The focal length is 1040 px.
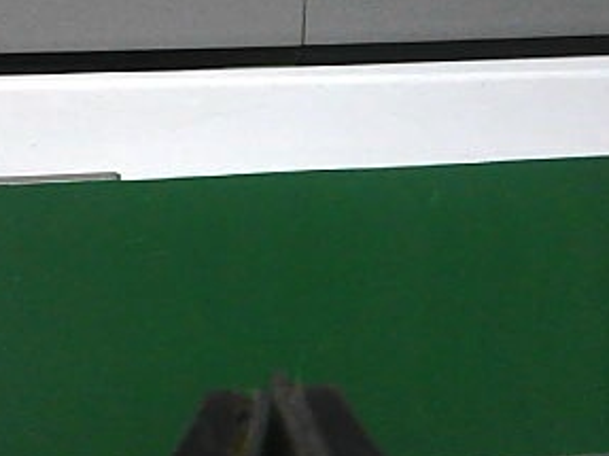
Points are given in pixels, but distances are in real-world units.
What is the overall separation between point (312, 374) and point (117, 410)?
0.07m

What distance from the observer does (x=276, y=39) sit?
1.999 feet

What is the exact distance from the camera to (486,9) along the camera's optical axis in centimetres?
61.1

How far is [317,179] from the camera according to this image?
0.43m

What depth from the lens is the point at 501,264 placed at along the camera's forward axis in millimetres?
401

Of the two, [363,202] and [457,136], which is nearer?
[363,202]

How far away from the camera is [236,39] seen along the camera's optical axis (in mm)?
606

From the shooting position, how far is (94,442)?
0.33 m

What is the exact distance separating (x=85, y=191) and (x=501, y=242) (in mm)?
168

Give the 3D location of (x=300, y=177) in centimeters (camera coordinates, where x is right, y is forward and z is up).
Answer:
(-0.2, 43.5, 2.1)

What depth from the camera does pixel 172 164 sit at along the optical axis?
544 mm

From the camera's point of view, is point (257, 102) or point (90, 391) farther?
point (257, 102)

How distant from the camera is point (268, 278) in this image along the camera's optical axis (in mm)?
391

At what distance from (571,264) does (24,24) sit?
0.34 meters

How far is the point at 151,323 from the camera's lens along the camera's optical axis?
37.2cm

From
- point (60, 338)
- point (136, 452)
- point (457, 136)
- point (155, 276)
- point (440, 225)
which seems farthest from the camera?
point (457, 136)

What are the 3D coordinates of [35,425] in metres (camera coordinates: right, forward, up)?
(-0.088, 0.337, -0.064)

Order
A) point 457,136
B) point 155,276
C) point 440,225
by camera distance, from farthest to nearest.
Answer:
point 457,136
point 440,225
point 155,276

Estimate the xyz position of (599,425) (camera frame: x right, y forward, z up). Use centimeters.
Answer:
(9.7, 34.8, -6.5)

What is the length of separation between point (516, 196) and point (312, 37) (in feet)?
0.73

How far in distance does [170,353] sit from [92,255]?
59 millimetres

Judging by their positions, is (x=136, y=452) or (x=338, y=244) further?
(x=338, y=244)

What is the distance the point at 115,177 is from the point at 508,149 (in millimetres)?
231
